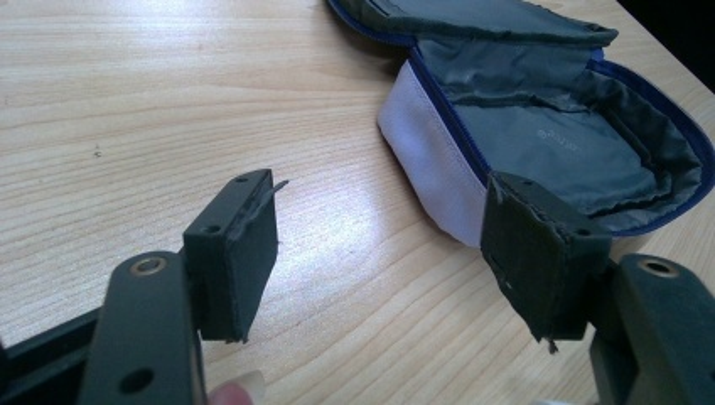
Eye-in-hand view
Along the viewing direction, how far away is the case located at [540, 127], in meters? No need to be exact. about 0.25 m
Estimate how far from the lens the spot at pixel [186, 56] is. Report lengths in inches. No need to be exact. about 7 in
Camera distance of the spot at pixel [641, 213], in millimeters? about 210 mm
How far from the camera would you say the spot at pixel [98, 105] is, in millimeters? about 154 mm
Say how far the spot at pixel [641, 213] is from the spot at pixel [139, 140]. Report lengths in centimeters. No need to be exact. about 26 cm
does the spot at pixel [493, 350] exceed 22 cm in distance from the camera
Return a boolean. false
